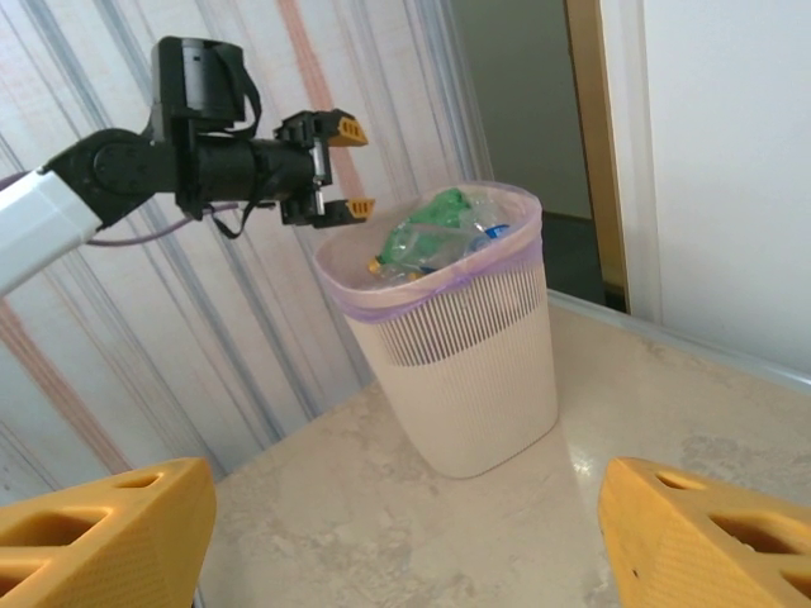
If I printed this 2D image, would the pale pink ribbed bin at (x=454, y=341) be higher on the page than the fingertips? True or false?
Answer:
True.
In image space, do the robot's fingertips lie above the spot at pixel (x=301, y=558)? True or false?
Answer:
True.
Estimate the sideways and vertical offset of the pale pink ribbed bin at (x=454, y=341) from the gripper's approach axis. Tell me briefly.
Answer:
It's 1.9 in right and 7.9 in down.
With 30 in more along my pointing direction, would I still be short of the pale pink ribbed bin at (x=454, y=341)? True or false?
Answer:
False.
